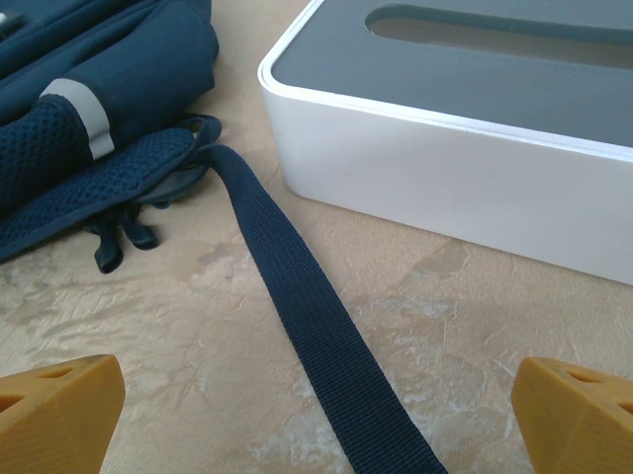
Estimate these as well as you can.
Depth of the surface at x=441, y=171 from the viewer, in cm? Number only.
14.1
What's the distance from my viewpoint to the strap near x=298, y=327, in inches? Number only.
5.8
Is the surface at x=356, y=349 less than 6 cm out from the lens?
No.
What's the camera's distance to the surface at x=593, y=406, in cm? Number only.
6.8
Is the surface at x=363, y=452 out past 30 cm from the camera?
No.
